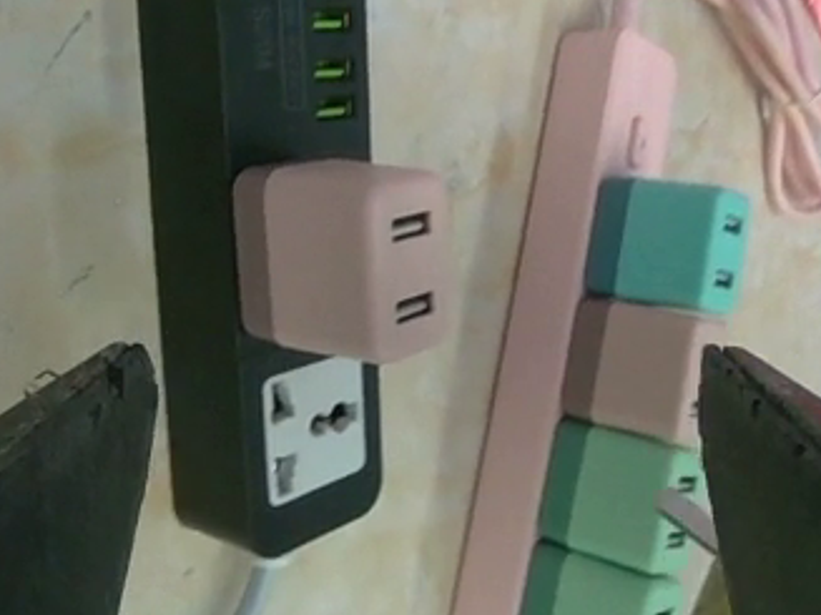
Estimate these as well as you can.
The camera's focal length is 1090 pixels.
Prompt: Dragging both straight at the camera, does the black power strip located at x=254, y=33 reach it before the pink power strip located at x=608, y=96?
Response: Yes.

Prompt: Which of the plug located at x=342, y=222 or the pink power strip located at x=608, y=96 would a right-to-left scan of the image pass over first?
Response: The pink power strip.

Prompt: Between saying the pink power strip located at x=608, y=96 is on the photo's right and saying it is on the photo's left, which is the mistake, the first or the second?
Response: The second.

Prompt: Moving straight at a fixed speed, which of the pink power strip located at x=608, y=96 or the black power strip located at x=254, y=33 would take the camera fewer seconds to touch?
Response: The black power strip.

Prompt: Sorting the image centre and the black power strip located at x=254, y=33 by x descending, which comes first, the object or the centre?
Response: The centre.

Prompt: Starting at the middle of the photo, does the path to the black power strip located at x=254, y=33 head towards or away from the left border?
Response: Towards.

